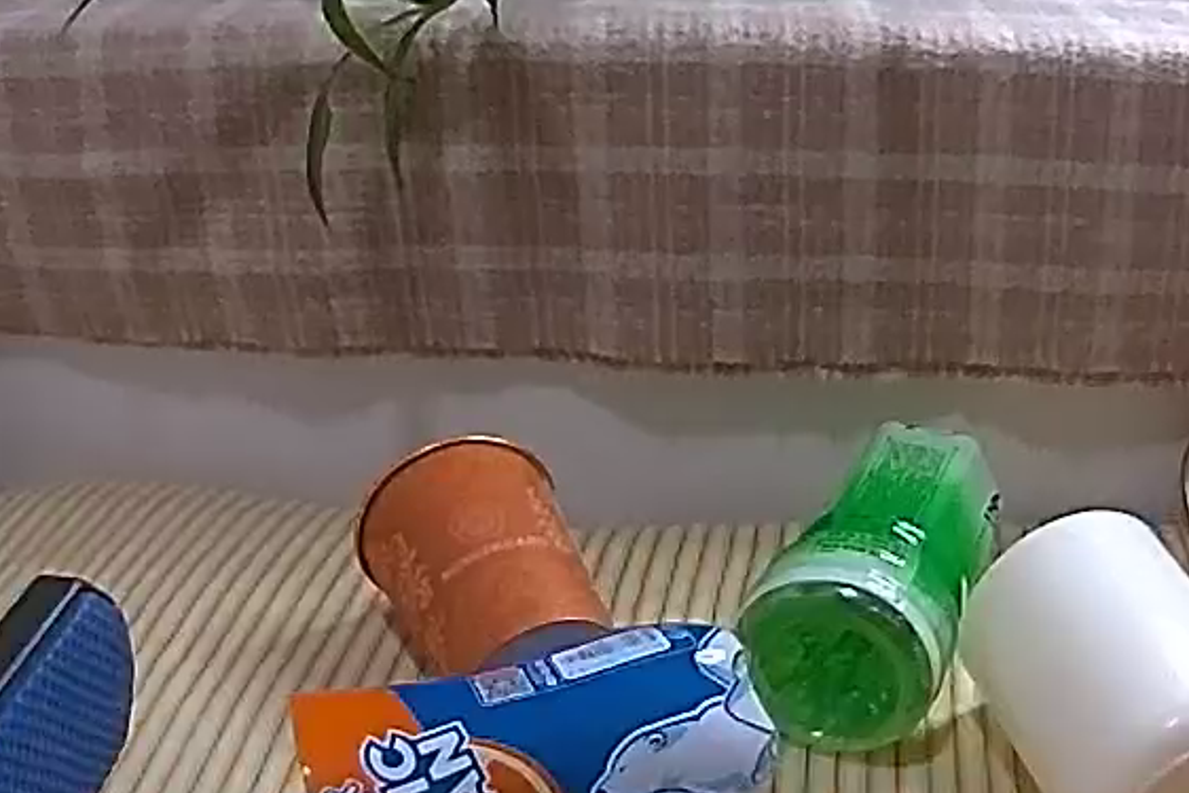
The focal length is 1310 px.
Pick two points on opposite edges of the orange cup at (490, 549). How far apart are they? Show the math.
Real size ≈ 6.4 cm
Endpoints: (381, 599), (564, 516)
Size in the image = √((564 - 381)² + (599 - 516)²) = 201 px
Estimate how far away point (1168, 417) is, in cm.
47.9
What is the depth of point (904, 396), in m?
0.48
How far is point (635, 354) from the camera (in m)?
0.48
